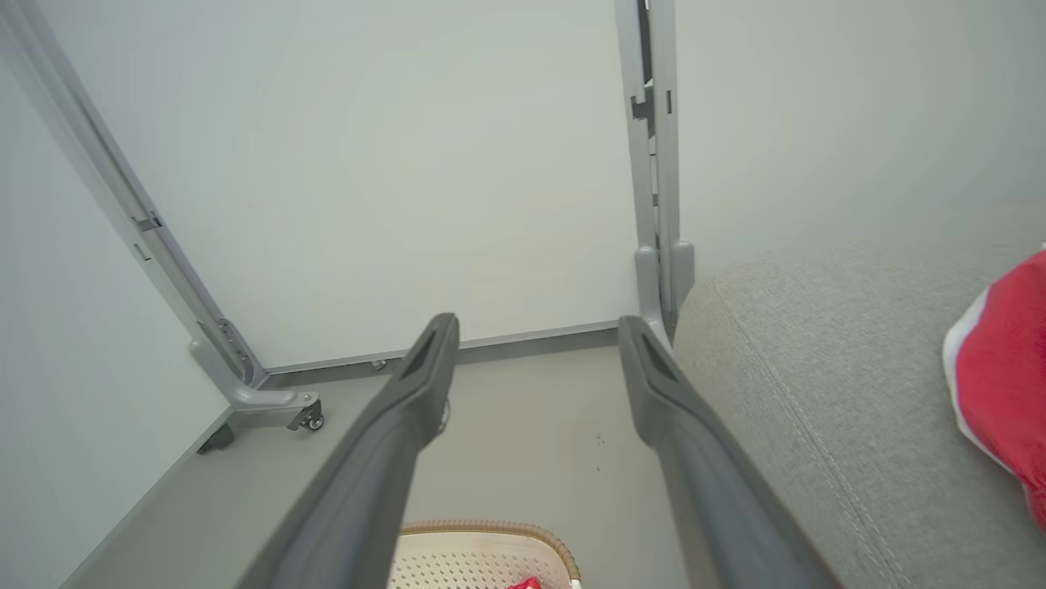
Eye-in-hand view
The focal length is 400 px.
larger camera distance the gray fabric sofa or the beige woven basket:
the beige woven basket
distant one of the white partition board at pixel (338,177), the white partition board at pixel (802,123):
the white partition board at pixel (338,177)
